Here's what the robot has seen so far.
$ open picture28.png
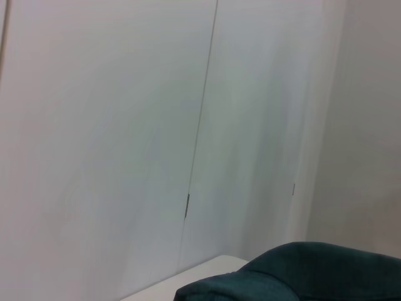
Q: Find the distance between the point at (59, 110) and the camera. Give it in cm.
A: around 40.5 cm
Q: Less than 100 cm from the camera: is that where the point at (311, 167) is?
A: no
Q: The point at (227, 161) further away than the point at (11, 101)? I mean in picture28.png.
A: yes
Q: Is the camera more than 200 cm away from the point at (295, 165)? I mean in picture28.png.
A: no
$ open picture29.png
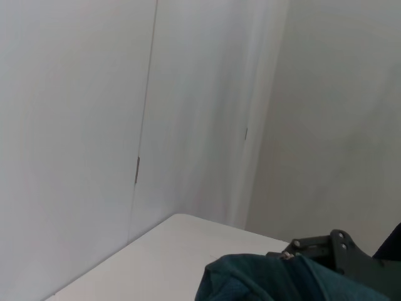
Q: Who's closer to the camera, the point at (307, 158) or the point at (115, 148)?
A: the point at (115, 148)
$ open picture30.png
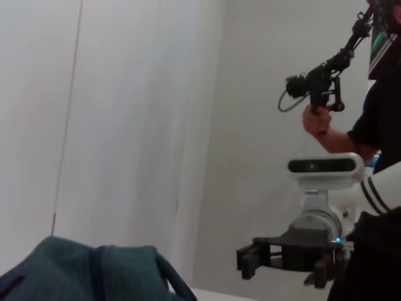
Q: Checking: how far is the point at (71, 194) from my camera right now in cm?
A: around 72.9 cm
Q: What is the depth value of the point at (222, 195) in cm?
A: around 171.4 cm
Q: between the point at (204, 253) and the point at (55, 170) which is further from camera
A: the point at (204, 253)
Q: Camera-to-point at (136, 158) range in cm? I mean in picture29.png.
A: around 57.7 cm
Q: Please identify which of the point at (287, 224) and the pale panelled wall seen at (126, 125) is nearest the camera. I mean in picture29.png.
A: the pale panelled wall seen at (126, 125)
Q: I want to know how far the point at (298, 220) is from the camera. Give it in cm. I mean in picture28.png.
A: around 144.9 cm
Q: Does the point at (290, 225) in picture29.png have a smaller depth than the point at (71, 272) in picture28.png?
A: no
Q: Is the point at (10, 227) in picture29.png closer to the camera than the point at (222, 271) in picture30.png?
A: yes
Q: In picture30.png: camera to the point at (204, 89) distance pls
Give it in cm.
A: around 159.1 cm
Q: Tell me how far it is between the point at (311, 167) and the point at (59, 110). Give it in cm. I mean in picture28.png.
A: around 125.0 cm
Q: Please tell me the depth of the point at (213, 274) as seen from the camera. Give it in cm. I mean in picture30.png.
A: around 169.1 cm
